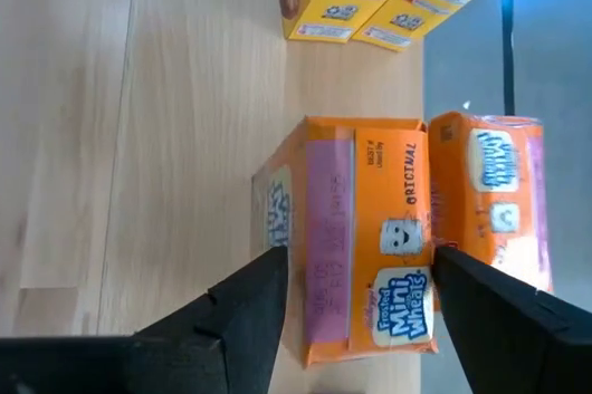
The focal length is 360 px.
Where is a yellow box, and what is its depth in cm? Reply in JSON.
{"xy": [320, 18], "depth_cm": 21.1}
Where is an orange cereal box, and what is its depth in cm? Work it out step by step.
Location: (342, 181)
Edges: (336, 118), (347, 358)
Size in pixels = sqrt((347 - 336)^2 + (358 - 118)^2) = 240 px
Real size ≈ 6.6 cm
Distance from the camera = focal length * real size / size in pixels = 360 * 6.6 / 240 = 9.9 cm
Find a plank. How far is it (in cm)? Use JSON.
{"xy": [223, 86], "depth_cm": 21.0}
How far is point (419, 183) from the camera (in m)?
0.107
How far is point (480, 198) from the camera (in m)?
0.121
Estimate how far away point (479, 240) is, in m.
0.121
